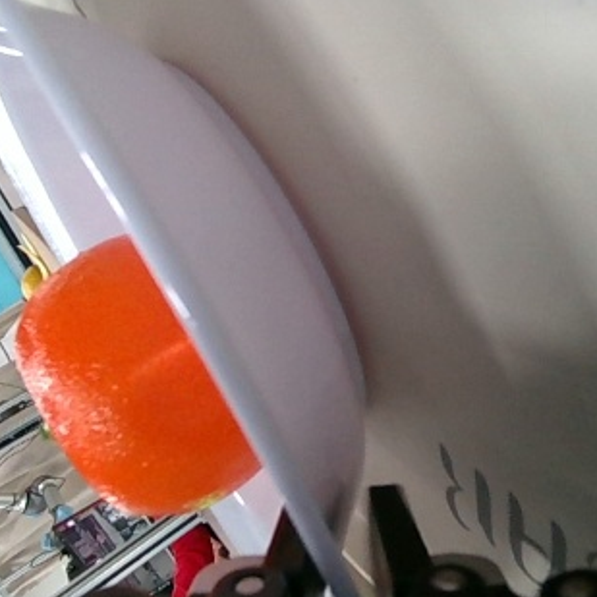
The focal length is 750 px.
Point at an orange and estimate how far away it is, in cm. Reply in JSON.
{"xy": [118, 381], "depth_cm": 16.1}
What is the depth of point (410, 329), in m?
0.143
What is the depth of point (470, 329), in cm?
12.4
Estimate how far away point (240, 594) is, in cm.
11.5
